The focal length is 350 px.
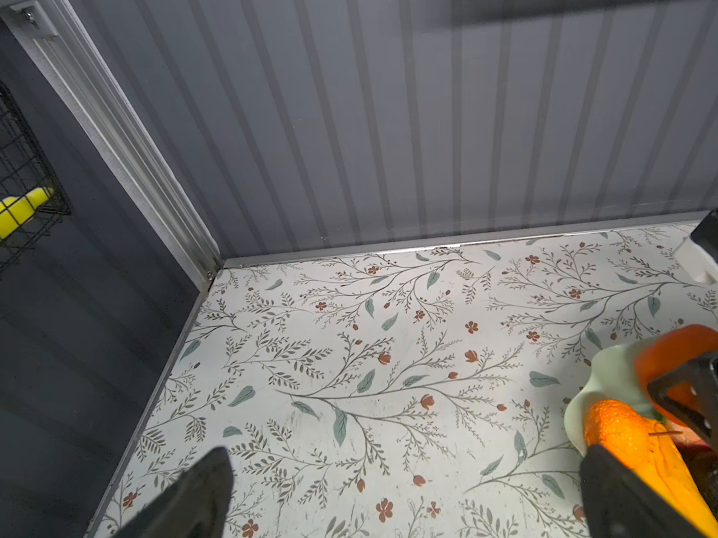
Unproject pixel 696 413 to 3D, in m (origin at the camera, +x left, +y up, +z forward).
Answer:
(-0.246, -0.098, 0.226)

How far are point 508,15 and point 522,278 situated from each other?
302 millimetres

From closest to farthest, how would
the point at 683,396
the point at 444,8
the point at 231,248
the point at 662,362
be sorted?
the point at 683,396 → the point at 662,362 → the point at 444,8 → the point at 231,248

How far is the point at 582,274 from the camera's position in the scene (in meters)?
0.450

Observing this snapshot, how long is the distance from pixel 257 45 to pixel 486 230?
1.344 feet

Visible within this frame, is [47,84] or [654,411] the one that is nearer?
[654,411]

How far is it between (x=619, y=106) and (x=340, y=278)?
1.447 ft

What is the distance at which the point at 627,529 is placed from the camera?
6.9 cm

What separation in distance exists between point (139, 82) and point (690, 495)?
0.687 meters

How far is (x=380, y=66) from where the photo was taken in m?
0.423

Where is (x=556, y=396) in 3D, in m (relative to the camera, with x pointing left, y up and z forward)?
(-0.214, -0.129, 0.357)

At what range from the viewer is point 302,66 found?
0.435m

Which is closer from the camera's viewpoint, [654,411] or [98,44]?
[654,411]

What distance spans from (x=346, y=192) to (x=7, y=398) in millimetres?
418

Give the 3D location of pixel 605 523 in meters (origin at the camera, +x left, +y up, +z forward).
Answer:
(-0.058, -0.056, 0.076)

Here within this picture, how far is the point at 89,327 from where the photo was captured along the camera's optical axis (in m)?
0.459

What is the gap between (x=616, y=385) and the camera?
0.971 ft

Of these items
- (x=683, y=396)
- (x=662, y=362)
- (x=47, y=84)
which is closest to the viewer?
(x=683, y=396)

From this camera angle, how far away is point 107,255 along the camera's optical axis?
0.491m

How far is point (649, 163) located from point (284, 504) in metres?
0.621

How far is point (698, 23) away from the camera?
13.67 inches

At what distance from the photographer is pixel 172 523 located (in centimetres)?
7.7

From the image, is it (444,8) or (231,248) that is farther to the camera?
(231,248)
